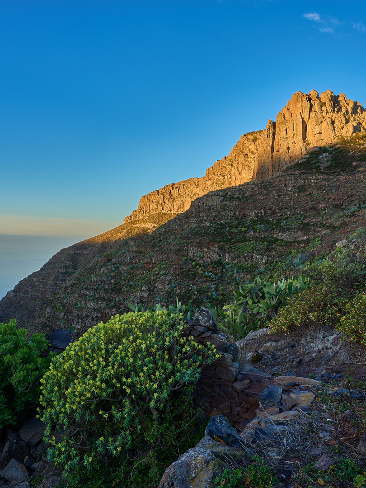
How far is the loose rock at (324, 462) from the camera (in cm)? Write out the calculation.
Opposite edges: (330, 456), (317, 470)
Physical size ≈ 14.3 cm
Size in pixels = sqrt((330 - 317)^2 + (470 - 456)^2) = 19 px
Focal length ≈ 310 px
Depth = focal length * physical size / size in pixels = 310 * 14.3 / 19 = 233.3 cm
